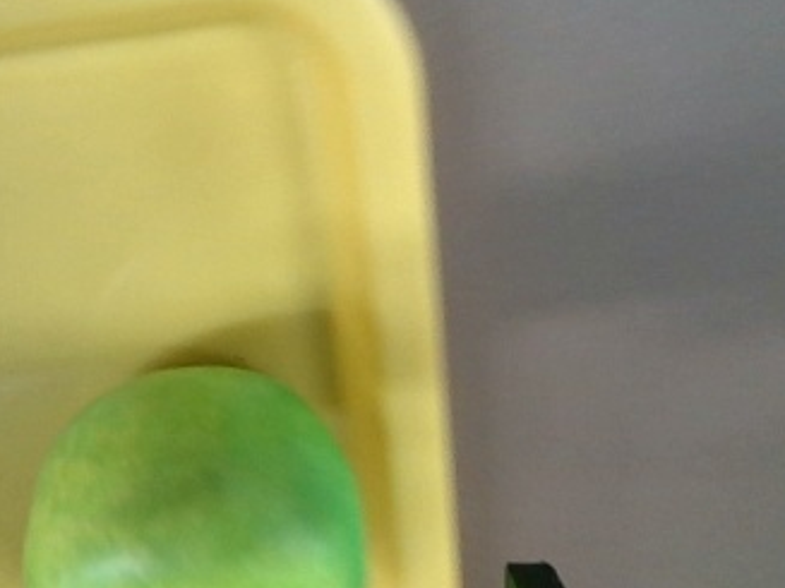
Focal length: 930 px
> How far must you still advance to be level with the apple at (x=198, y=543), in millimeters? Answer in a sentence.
In the pointing direction, the distance still to close between the jaws and the apple at (x=198, y=543) is 31 mm.
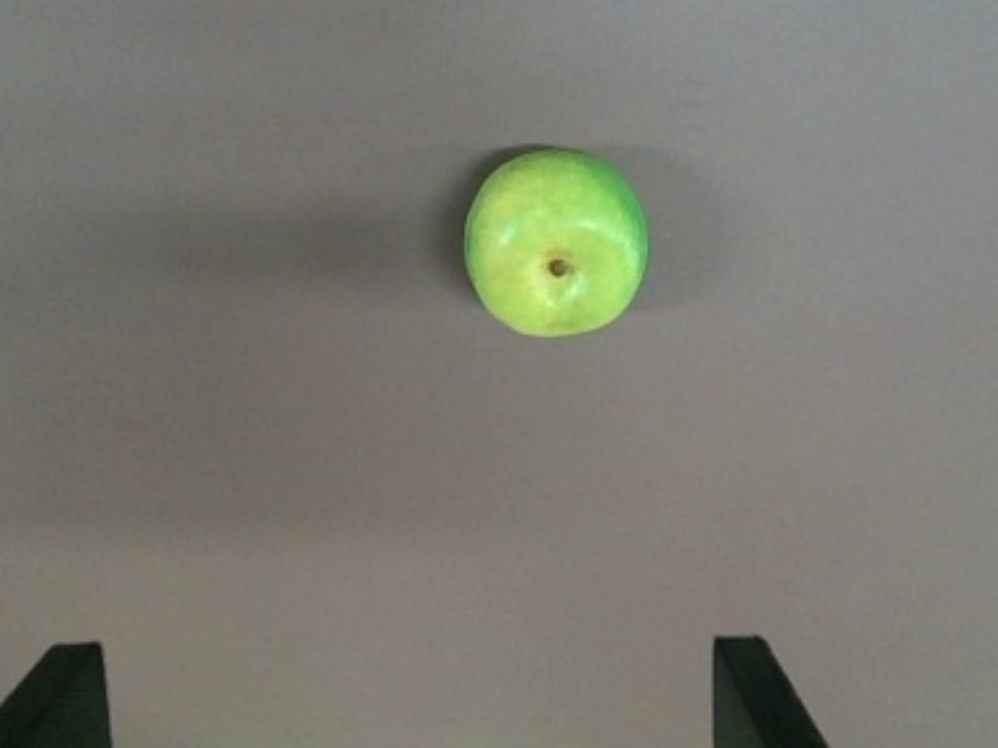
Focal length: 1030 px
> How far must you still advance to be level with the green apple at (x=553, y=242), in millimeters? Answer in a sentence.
In the pointing direction, the distance still to close between the jaws and the green apple at (x=553, y=242) is 276 mm.
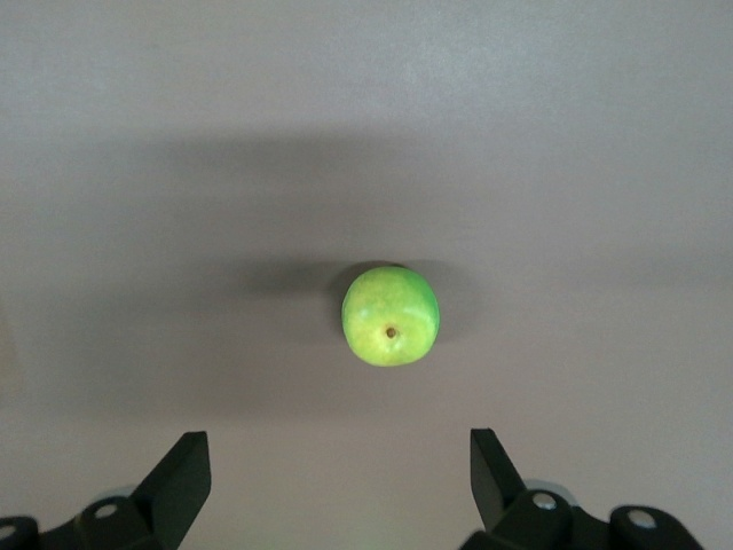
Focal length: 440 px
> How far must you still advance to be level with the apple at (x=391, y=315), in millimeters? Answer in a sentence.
In the pointing direction, the distance still to close between the jaws and the apple at (x=391, y=315) is 183 mm.
